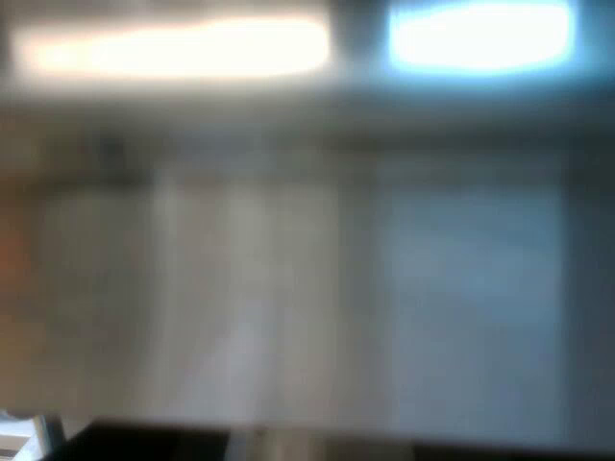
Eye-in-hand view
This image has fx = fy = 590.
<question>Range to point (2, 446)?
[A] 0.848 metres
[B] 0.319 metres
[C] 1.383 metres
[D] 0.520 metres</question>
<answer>[B]</answer>
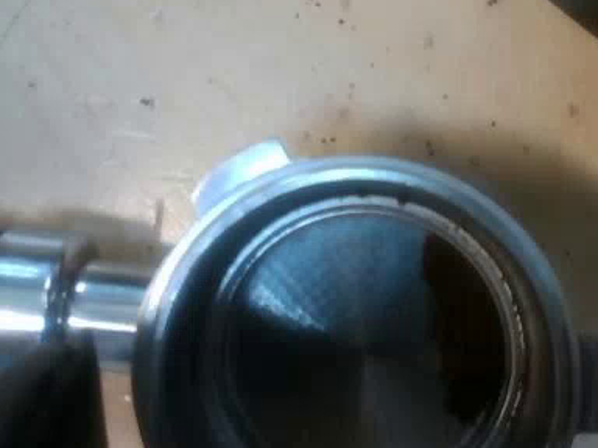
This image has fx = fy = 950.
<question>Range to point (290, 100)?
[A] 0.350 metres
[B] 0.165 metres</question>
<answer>[B]</answer>
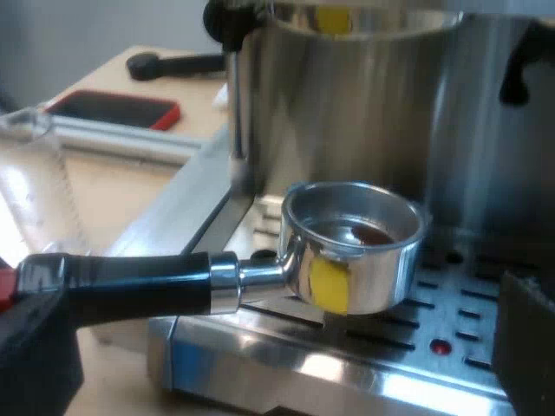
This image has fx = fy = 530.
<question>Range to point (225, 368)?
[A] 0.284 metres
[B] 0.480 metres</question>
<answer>[A]</answer>
